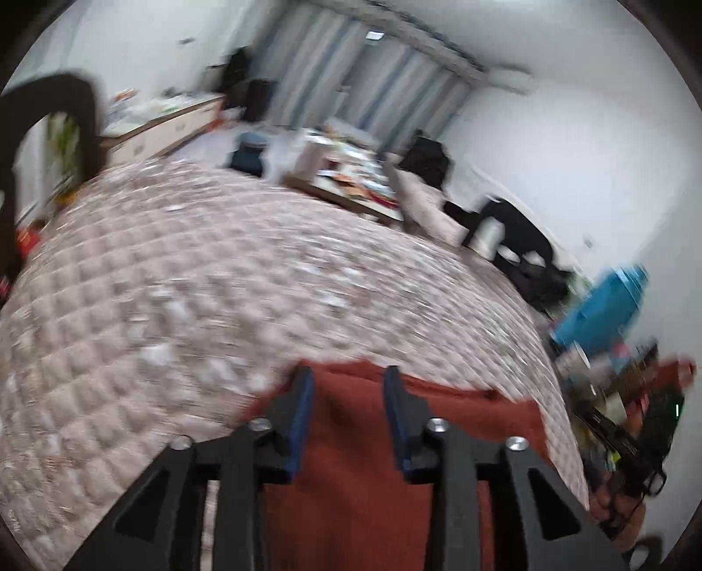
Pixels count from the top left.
Q: What's the z-distance of the point at 285,515 from the camera? Give it in centimeters.
A: 11.6 cm
Q: Under 400 cm from the camera, the point at 508,178?
A: Yes
Q: Estimate the distance from the camera to the point at 368,144. Give it in centimeters.
A: 305.5 cm
Q: depth from camera for the point at 395,94
Give it in centimeters.
A: 298.4 cm
Q: How far from the camera would you say the point at 282,409 is? Give it in centimeters.
A: 8.6 cm
